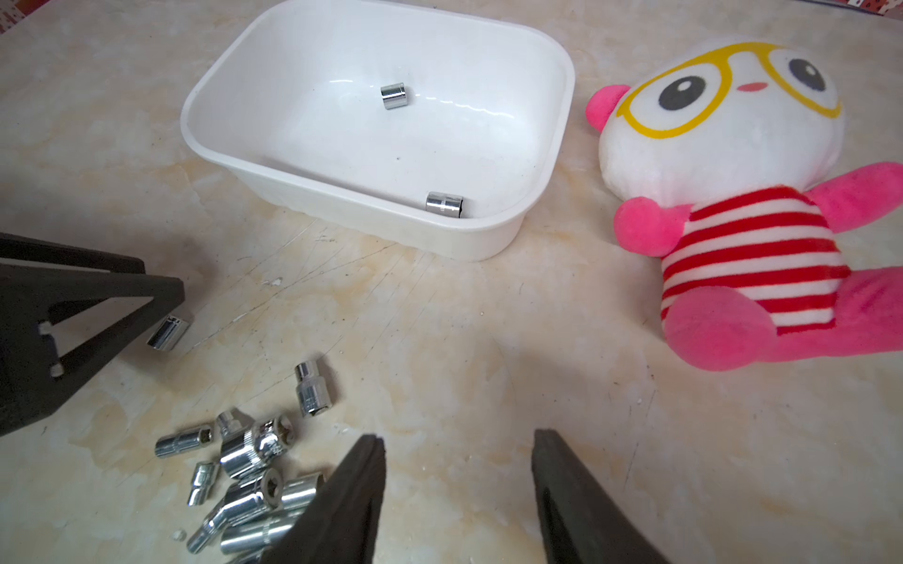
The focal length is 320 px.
What's the distance between the gripper's fingertips and the pink plush doll @ <719, 144>? No need to be exact. Spell it out.
nineteen centimetres
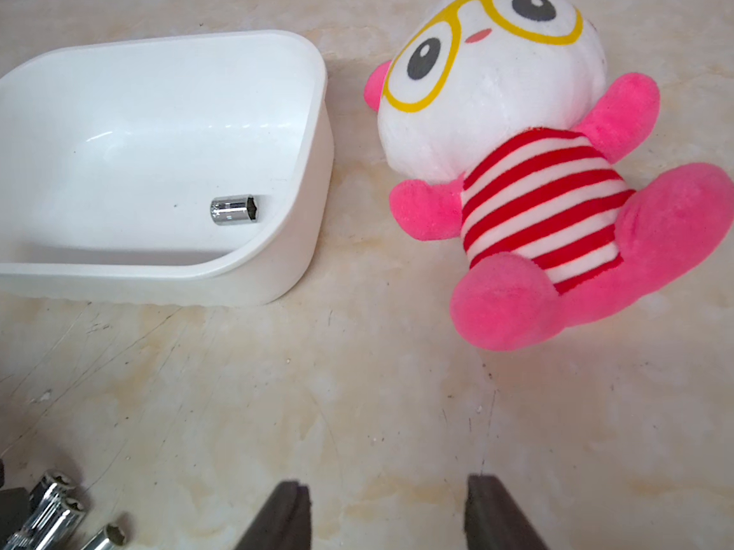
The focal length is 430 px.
What's the distance between the gripper's fingertips and the pink plush doll @ <498, 125>? No need to be exact. Spell it out.
sixteen centimetres
